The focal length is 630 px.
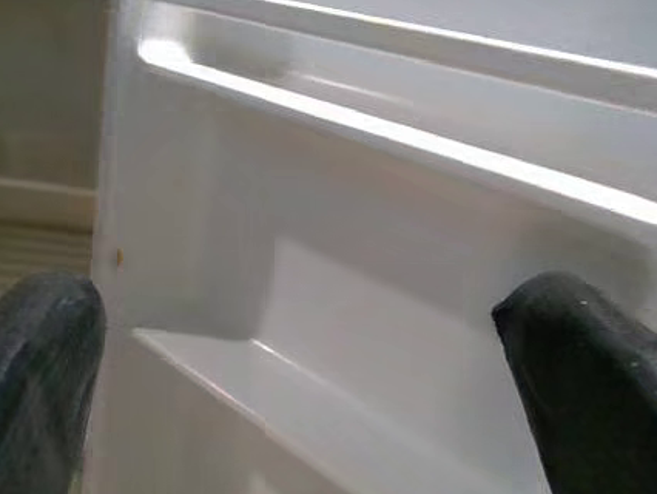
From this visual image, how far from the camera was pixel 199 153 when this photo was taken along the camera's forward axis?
1.600 feet

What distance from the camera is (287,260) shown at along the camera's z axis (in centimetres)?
46.1

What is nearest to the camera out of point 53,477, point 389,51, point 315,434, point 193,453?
point 53,477

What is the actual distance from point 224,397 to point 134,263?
0.143 m

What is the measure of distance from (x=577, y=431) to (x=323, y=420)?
13.73 inches

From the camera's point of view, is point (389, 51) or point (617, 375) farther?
point (389, 51)

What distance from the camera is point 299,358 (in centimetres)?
46.6

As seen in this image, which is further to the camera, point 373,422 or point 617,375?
point 373,422

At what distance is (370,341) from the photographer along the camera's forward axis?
426 mm

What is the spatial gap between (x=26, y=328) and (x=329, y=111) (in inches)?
11.24

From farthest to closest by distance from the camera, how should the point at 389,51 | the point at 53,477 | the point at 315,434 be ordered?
1. the point at 315,434
2. the point at 389,51
3. the point at 53,477

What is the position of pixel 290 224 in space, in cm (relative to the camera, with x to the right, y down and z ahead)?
(-2.9, -1.6, 45.2)

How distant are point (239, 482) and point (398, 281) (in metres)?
0.267

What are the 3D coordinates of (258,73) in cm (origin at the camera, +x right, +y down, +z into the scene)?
(-5.0, -12.2, 43.7)

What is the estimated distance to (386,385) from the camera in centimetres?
42.1

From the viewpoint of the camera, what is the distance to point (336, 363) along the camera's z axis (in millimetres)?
448

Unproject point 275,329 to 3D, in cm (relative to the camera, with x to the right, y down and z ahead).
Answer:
(-4.3, 6.5, 47.9)

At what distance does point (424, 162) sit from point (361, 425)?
19.3cm

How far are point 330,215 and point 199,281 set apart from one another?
0.489 feet

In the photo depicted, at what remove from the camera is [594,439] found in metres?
0.080

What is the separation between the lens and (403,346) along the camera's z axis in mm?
410

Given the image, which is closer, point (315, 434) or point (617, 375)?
point (617, 375)

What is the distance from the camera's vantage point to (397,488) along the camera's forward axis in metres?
0.373
